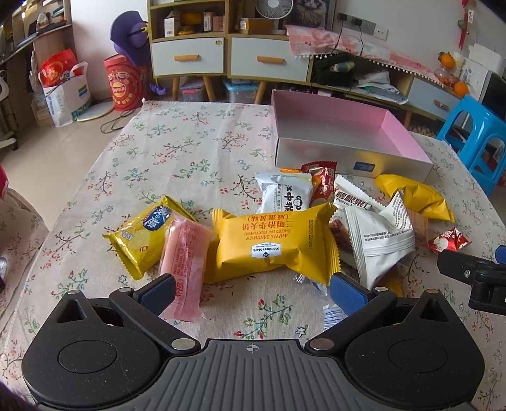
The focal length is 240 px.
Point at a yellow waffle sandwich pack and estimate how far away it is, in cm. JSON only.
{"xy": [297, 240], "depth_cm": 18.0}
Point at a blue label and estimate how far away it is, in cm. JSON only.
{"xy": [158, 216], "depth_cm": 22.7}
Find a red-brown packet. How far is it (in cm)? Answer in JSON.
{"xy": [452, 240], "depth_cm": 20.4}
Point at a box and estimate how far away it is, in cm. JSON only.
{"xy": [248, 26], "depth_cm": 78.5}
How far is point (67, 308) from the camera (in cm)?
6.8
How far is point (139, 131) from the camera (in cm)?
37.9
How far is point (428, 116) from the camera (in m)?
0.965
